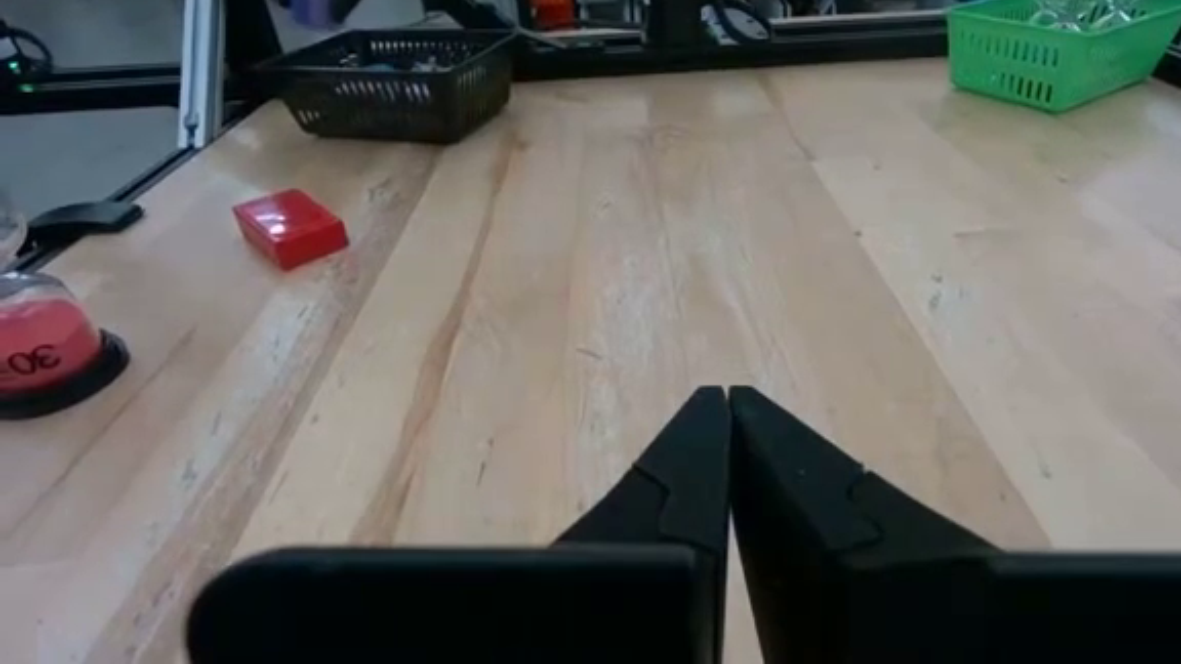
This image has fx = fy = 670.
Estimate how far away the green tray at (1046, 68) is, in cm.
49.1
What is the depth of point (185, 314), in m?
0.303
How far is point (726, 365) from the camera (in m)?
0.256
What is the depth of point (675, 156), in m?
0.429
